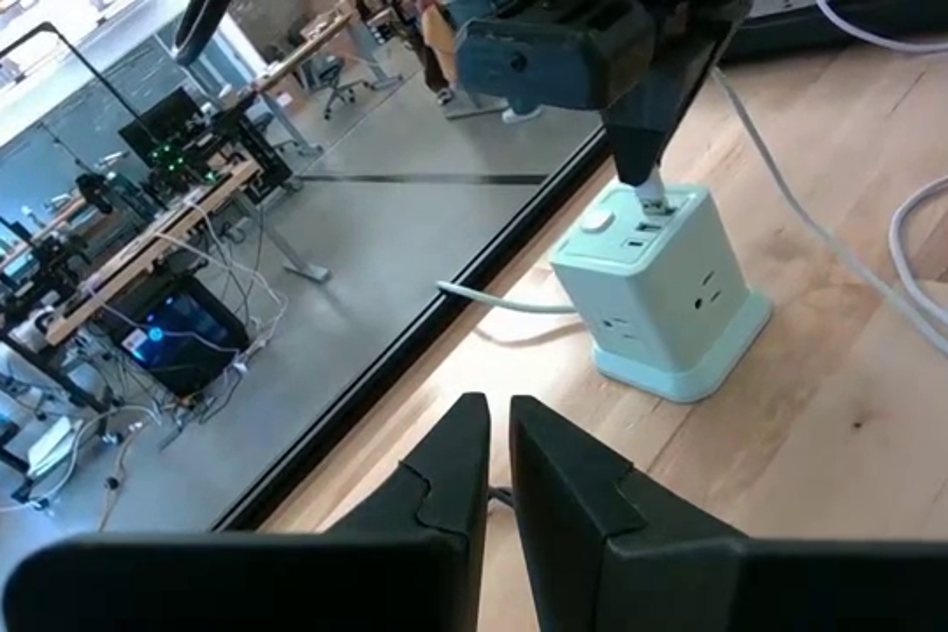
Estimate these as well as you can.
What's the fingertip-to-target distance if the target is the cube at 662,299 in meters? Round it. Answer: The distance separating the cube at 662,299 from the fingertips is 0.18 m.
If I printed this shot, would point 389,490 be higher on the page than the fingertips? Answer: No.
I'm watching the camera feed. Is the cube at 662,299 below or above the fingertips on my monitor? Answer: In the photo, the cube at 662,299 is above the fingertips.
